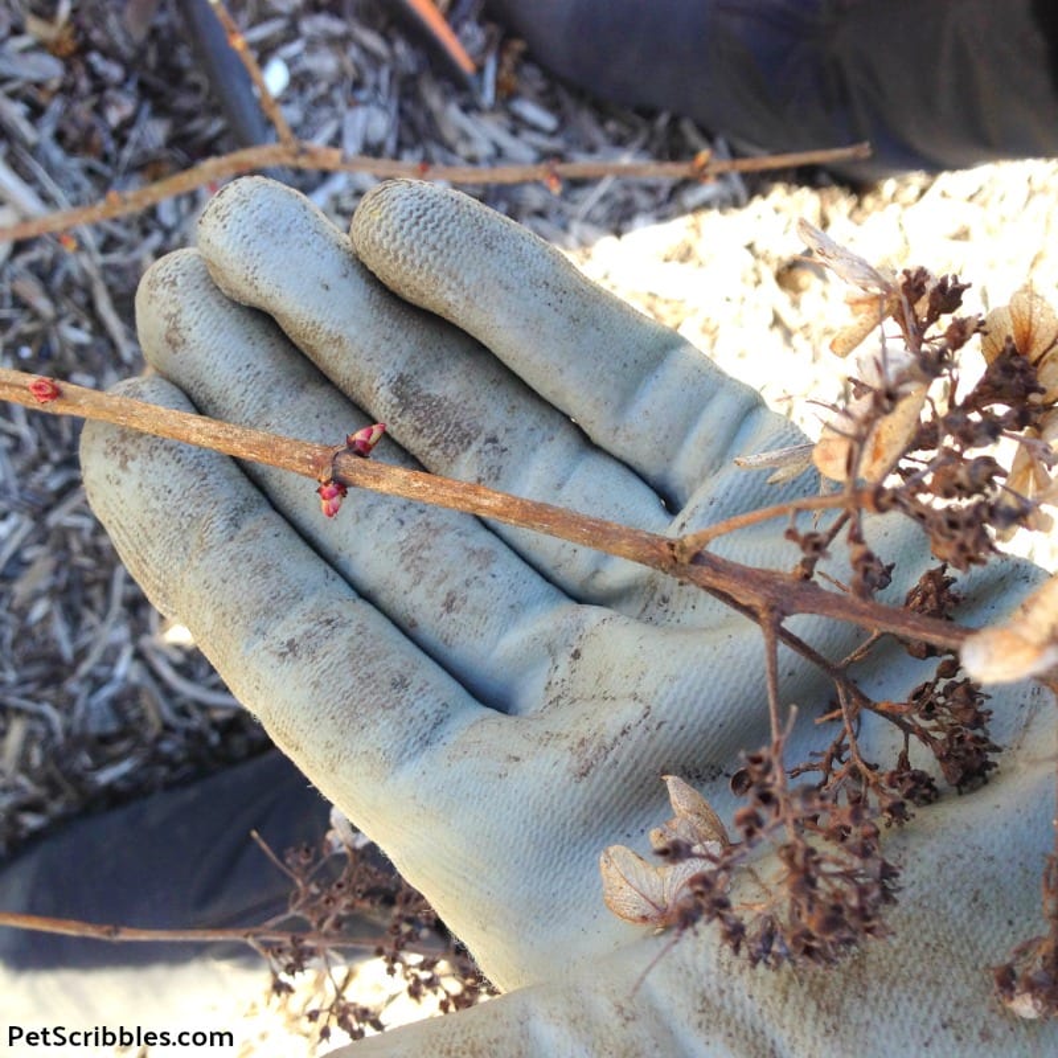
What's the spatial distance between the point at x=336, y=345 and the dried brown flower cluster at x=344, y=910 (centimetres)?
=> 13.8
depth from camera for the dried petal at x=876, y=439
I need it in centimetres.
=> 24.1
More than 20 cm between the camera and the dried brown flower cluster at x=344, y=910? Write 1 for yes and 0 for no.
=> 1
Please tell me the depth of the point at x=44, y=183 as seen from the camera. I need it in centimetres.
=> 46.8
